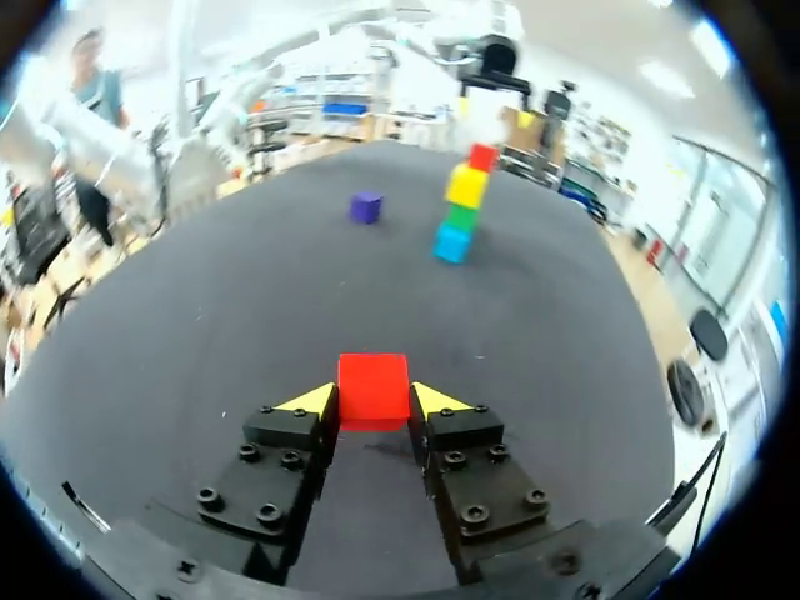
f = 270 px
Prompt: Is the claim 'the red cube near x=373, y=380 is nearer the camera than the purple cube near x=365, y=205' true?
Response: Yes.

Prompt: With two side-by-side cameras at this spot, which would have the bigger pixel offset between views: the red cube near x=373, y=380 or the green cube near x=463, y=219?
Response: The red cube.

